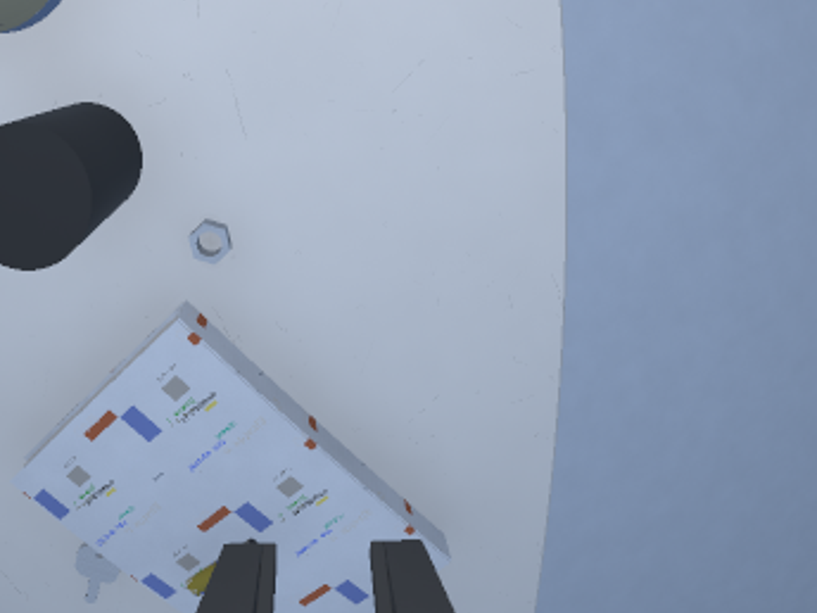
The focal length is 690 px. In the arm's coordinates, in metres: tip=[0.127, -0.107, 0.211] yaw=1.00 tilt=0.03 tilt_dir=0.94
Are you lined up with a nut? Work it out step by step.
Nut: at (210, 229)
Spot straight below the gripper: (306, 251)
Offset right in the picture ≈ -0.040 m
Offset up in the picture ≈ 0.014 m
Picture right, in the arm's axes = (cos(yaw), sin(yaw)) = (cos(1.00), sin(1.00)) = (0.540, 0.841)
Picture up, in the arm's axes = (-sin(yaw), cos(yaw)) = (-0.841, 0.540)
Move = offset right × picture right + offset up × picture up = -0.040 × (0.540, 0.841) + 0.014 × (-0.841, 0.540) = (-0.033, -0.026) m
New position = tip + move = (0.127, -0.107) + (-0.033, -0.026) = (0.094, -0.133) m
Distance to move = √((-0.033)² + (-0.026)²) = 0.042 m
Lined up (within 0.02 m)? 0.042 ≥ 0.02, so no
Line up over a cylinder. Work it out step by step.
Cylinder: at (46, 184)
Spot straight below the gripper: (306, 251)
Offset right in the picture ≈ -0.083 m
Offset up in the picture ≈ 0.049 m
Picture right, in the arm's axes = (cos(yaw), sin(yaw)) = (cos(1.00), sin(1.00)) = (0.540, 0.841)
Picture up, in the arm's axes = (-sin(yaw), cos(yaw)) = (-0.841, 0.540)
Move = offset right × picture right + offset up × picture up = -0.083 × (0.540, 0.841) + 0.049 × (-0.841, 0.540) = (-0.086, -0.043) m
New position = tip + move = (0.127, -0.107) + (-0.086, -0.043) = (0.041, -0.150) m
Distance to move = √((-0.086)² + (-0.043)²) = 0.096 m
Lined up to begin with (within 0.02 m)? 0.096 ≥ 0.02, so no
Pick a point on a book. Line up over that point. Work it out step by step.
Book: at (217, 481)
Spot straight below the gripper: (306, 251)
Offset right in the picture ≈ -0.044 m
Offset up in the picture ≈ -0.102 m
Picture right, in the arm's axes = (cos(yaw), sin(yaw)) = (cos(1.00), sin(1.00)) = (0.540, 0.841)
Picture up, in the arm's axes = (-sin(yaw), cos(yaw)) = (-0.841, 0.540)
Move = offset right × picture right + offset up × picture up = -0.044 × (0.540, 0.841) + (-0.102) × (-0.841, 0.540) = (0.062, -0.092) m
New position = tip + move = (0.127, -0.107) + (0.062, -0.092) = (0.189, -0.199) m
Distance to move = √(0.062² + (-0.092)²) = 0.111 m
Lined up to begin with (within 0.02 m)? 0.111 ≥ 0.02, so no
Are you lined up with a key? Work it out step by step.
Key: at (93, 571)
Spot straight below the gripper: (306, 251)
Offset right in the picture ≈ -0.125 m
Offset up in the picture ≈ -0.180 m
Picture right, in the arm's axes = (cos(yaw), sin(yaw)) = (cos(1.00), sin(1.00)) = (0.540, 0.841)
Picture up, in the arm's axes = (-sin(yaw), cos(yaw)) = (-0.841, 0.540)
Move = offset right × picture right + offset up × picture up = -0.125 × (0.540, 0.841) + (-0.180) × (-0.841, 0.540) = (0.084, -0.202) m
New position = tip + move = (0.127, -0.107) + (0.084, -0.202) = (0.211, -0.309) m
Distance to move = √(0.084² + (-0.202)²) = 0.219 m
Lined up (within 0.02 m)? 0.219 ≥ 0.02, so no
